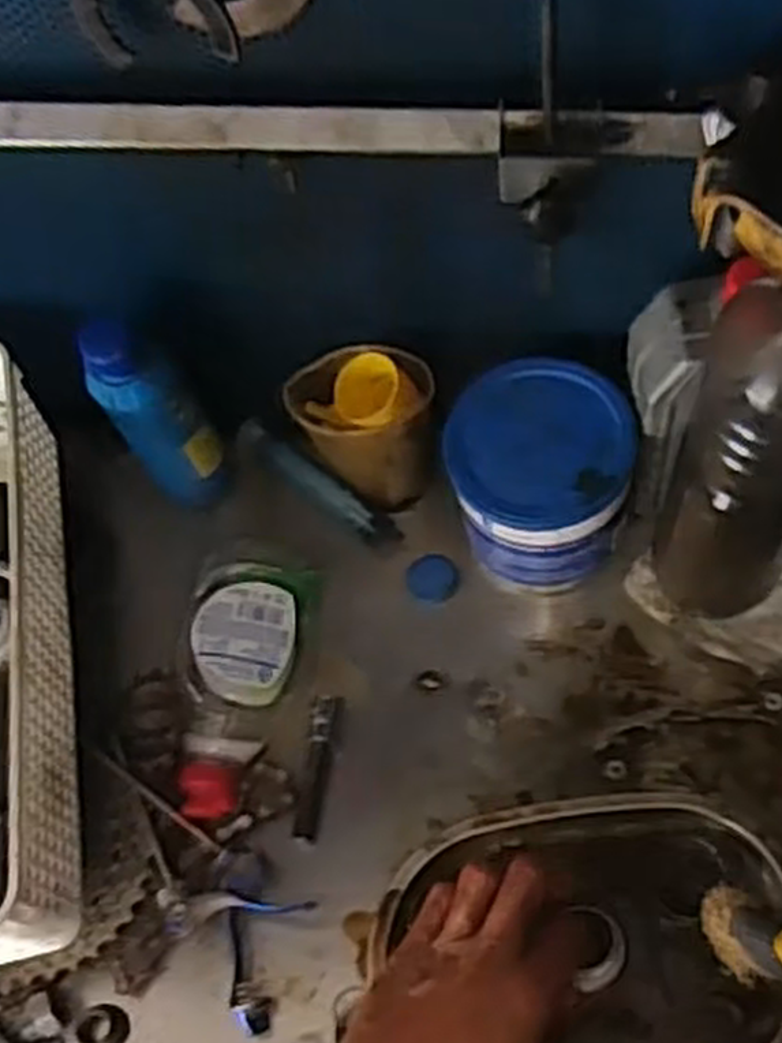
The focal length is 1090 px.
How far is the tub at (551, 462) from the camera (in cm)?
63.7
